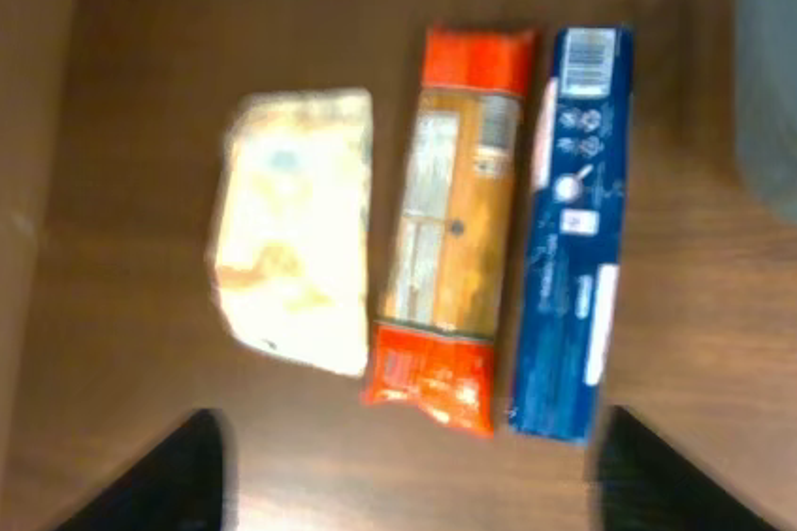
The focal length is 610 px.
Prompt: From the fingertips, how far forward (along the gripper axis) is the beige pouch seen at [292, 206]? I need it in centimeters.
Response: I'd say 39.7 cm.

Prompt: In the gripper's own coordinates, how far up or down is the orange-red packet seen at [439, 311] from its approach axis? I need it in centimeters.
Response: The up/down offset of the orange-red packet seen at [439, 311] from the tool axis, in the end effector's frame, is 18.1 cm down.

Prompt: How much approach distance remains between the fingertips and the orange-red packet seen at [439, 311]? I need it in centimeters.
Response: Around 30.3 cm to go.

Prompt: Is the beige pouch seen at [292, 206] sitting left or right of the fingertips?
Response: Left.

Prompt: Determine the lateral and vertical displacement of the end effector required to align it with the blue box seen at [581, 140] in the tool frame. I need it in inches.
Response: The alignment correction needed for the blue box seen at [581, 140] in the gripper frame is 3.7 in to the right and 2.1 in down.

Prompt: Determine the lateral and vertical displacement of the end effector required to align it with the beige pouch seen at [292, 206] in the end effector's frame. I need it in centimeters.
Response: In the tool frame, pointing the fingers straight at the beige pouch seen at [292, 206] calls for a shift of 12.0 cm to the left and 13.9 cm down.

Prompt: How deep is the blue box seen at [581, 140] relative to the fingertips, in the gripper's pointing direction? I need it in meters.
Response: That'd be 0.312 m.

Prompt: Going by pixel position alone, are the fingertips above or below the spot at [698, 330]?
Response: In the photo, the fingertips are below the spot at [698, 330].

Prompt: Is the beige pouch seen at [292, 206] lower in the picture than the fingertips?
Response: No.

